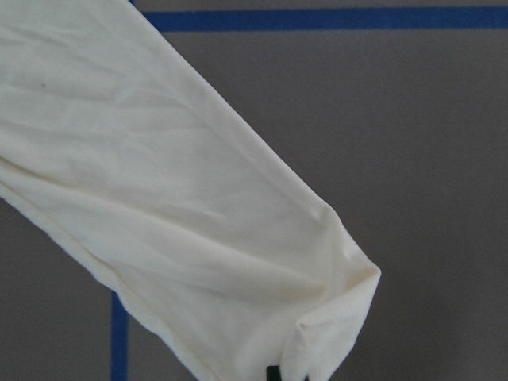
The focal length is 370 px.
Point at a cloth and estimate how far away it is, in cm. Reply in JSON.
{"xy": [128, 159], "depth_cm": 19.5}
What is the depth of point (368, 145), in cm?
17.8
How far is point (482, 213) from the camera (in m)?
0.17
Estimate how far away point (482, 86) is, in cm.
17.0
